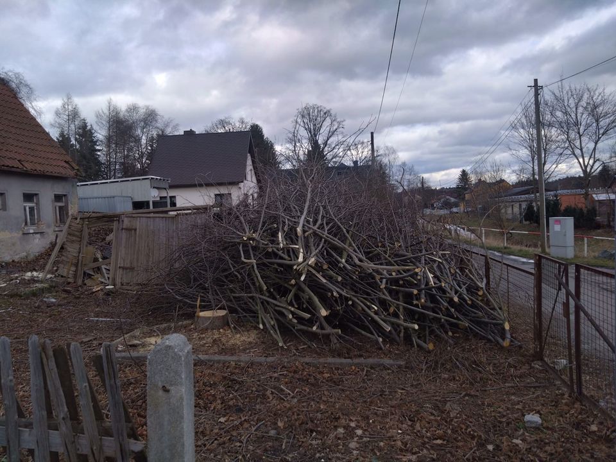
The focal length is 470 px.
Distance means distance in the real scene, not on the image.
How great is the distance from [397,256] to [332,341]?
1665 mm

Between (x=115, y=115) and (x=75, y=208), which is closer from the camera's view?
(x=75, y=208)

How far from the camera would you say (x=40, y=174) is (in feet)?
50.7

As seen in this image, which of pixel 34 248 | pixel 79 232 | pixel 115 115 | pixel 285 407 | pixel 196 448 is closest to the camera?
pixel 196 448

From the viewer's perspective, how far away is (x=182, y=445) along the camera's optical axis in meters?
2.49

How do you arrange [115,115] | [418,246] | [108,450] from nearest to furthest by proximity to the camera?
1. [108,450]
2. [418,246]
3. [115,115]

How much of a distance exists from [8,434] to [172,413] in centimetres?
99

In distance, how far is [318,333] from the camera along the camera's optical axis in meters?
5.72

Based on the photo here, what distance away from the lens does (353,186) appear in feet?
29.8

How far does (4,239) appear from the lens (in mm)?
14203

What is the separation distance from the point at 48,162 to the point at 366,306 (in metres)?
14.6

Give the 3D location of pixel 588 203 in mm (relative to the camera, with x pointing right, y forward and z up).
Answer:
(20536, 34281, 1995)

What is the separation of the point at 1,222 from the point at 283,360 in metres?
12.9

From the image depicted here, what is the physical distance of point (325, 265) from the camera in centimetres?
578

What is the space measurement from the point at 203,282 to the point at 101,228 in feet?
32.5

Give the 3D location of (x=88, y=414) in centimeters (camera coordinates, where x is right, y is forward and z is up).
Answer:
(-116, 248, -97)

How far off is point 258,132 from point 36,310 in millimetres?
48915

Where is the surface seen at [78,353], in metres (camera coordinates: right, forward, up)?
(-1.20, 2.44, -0.64)

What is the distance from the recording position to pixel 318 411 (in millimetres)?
3990

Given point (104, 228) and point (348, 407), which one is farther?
point (104, 228)

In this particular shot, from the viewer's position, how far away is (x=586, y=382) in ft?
15.0

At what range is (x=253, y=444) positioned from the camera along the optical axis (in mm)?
3502

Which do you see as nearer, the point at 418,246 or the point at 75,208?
the point at 418,246
